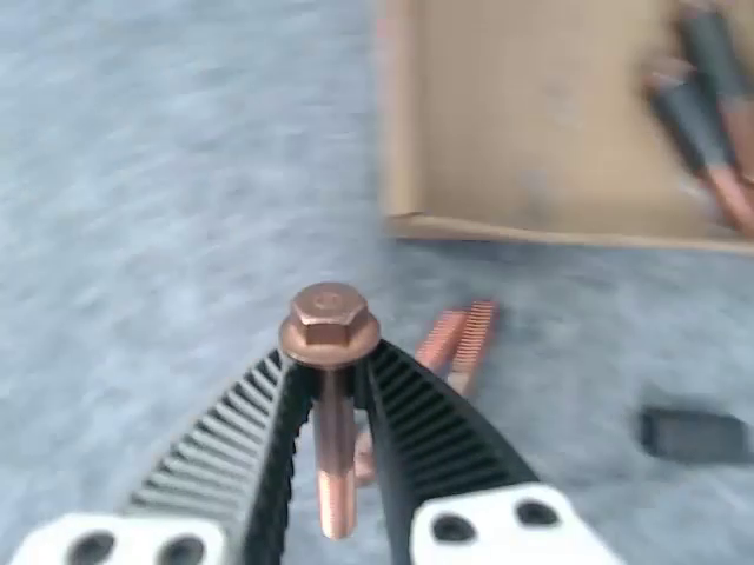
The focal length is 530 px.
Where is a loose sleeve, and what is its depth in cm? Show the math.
Position in the image: (694, 434)
Endpoints: (693, 463), (697, 407)
Span in pixels = √((697 − 693)² + (463 − 407)²) = 56 px
Physical span ≈ 2.0 cm
Depth = focal length × physical span / span in pixels = 530 × 2.0 / 56 = 18.9 cm
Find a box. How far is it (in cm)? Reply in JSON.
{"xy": [520, 118], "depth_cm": 20.8}
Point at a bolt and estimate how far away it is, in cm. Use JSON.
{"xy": [331, 328], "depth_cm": 10.8}
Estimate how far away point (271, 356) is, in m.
0.112
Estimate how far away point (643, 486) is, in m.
0.190
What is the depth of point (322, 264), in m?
0.202
